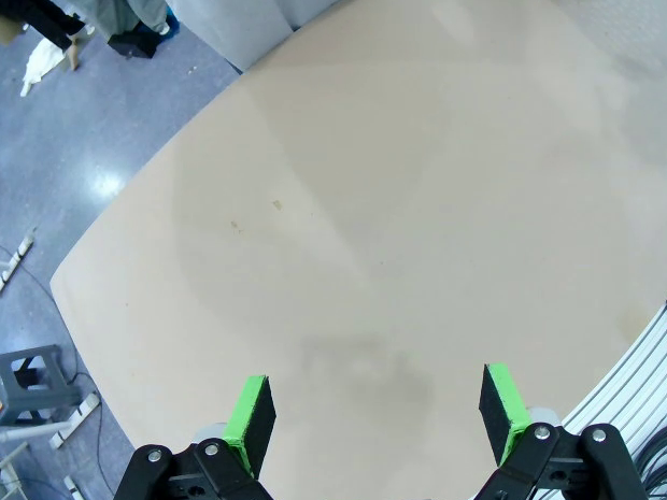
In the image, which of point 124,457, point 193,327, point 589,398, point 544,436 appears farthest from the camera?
point 124,457

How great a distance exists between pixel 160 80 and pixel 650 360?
1.948 meters

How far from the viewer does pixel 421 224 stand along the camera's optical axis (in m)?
0.402

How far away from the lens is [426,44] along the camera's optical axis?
43.3 cm

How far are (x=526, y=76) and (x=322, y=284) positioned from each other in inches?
13.81

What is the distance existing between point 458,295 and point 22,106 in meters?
2.779

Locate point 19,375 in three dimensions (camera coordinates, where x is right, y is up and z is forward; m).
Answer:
(-1.416, -0.564, 1.277)

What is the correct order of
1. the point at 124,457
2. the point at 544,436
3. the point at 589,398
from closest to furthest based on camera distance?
the point at 544,436 → the point at 589,398 → the point at 124,457

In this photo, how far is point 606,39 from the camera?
38.6 centimetres

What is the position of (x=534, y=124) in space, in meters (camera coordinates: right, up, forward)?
(0.231, 0.146, 0.392)

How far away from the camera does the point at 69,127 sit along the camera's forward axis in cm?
167.0

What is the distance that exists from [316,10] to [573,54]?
351mm

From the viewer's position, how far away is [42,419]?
139.9 centimetres

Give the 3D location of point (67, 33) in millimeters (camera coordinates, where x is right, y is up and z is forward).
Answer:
(-1542, 1257, 1619)

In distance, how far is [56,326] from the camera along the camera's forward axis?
1498mm

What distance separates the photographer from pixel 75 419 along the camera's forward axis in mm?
1408

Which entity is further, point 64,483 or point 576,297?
point 64,483

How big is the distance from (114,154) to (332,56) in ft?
4.948

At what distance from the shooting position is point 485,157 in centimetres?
39.8

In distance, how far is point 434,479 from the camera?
1.169ft

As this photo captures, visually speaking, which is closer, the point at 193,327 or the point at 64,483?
the point at 193,327

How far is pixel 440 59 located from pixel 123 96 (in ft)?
5.711

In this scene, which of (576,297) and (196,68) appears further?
(196,68)
